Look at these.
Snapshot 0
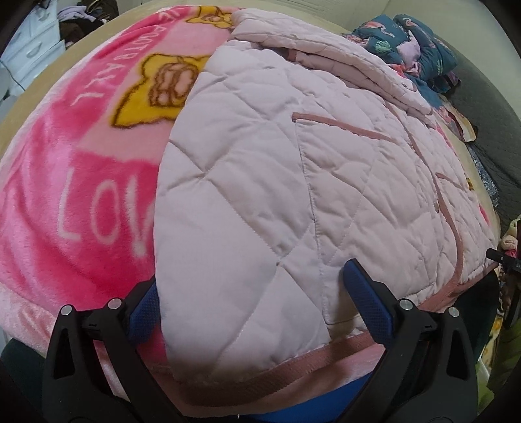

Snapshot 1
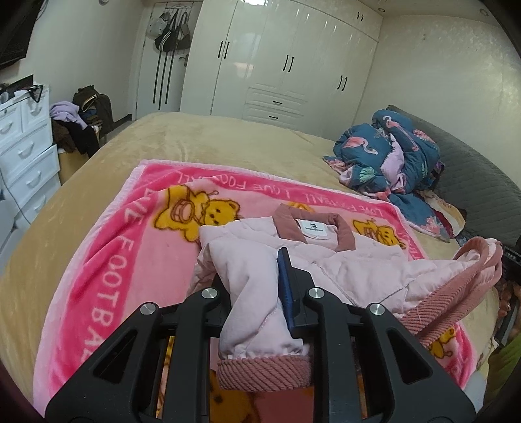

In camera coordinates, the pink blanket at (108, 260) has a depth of 29.6 cm.
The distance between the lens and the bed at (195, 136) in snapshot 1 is 96.8 cm.
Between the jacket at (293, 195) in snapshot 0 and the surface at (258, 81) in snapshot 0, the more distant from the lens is the surface at (258, 81) in snapshot 0.
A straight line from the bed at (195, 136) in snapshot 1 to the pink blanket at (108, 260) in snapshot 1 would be 82.3 cm long.
